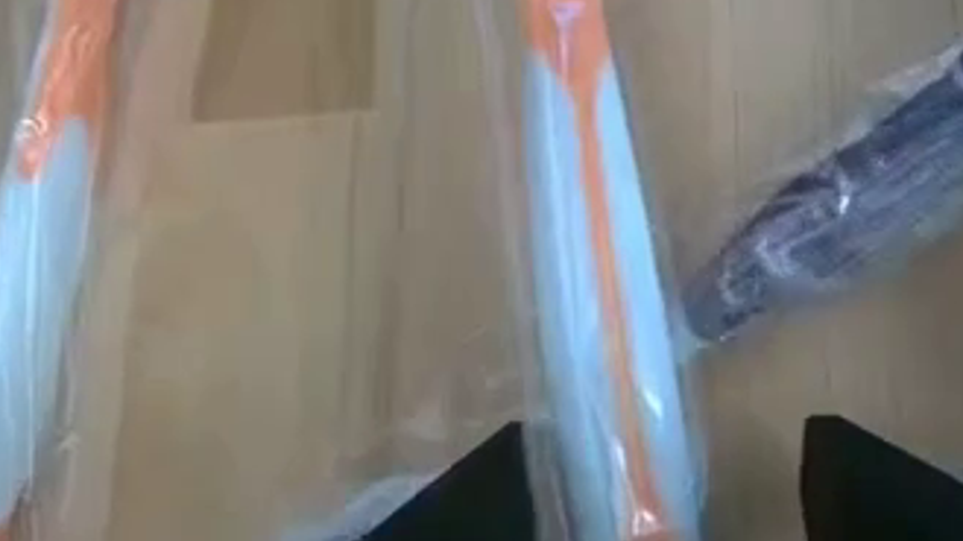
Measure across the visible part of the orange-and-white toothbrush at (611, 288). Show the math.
Actual size ≈ 1.3 cm
Opposite edges: (536, 301), (660, 281)
Apparent size = √((660 − 536)² + (301 − 281)²) = 126 px
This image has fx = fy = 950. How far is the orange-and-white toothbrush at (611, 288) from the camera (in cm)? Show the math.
Depth = focal length × actual size ÷ apparent size = 950 × 1.3 ÷ 126 = 9.8 cm
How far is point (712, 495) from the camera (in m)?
0.112
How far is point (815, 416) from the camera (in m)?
0.110
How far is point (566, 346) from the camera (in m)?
0.098
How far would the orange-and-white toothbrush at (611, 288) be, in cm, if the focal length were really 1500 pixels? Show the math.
Depth = focal length × actual size ÷ apparent size = 1500 × 1.3 ÷ 126 = 15.5 cm
